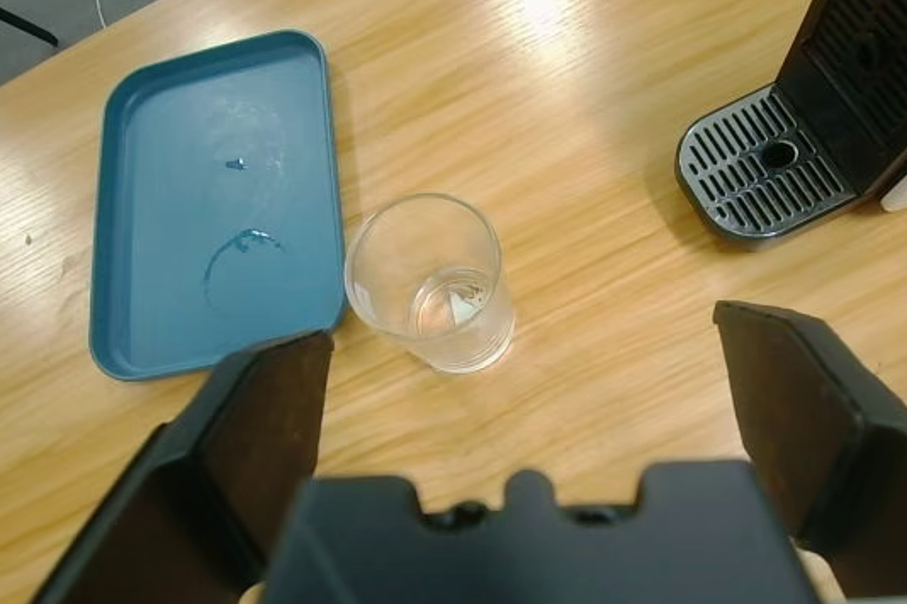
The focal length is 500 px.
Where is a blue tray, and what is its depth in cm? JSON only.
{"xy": [218, 211], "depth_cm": 34.0}
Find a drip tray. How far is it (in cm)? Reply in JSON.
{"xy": [758, 177], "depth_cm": 27.8}
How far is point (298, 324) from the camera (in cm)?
31.4
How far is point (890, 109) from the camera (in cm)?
22.7
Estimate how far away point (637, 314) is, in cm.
29.4
